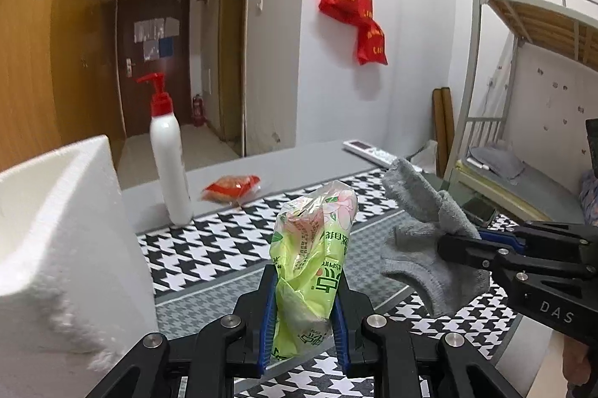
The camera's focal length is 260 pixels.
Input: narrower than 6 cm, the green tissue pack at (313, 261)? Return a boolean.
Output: True
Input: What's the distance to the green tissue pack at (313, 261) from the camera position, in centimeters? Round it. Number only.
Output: 10
